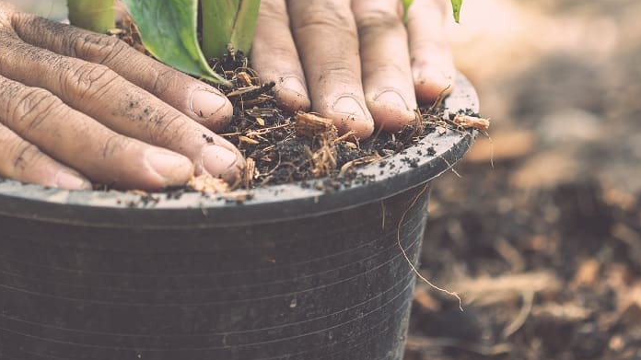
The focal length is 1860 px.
does the pot rim at 206,203 exceed 100 cm in distance from the camera
Yes or no?
No.
Find the real distance, not the image one, between the wood chip at 505,287 and point 157,96. [centimeters]
It's about 26.4 cm.
Along the viewing direction, how far away is the wood chip at 505,287? [centimeters]
The wood chip at 505,287 sits about 81.7 cm away.
ok so point 460,272 and point 157,96, which one is further away from the camera in this shot
Point 460,272 is further.
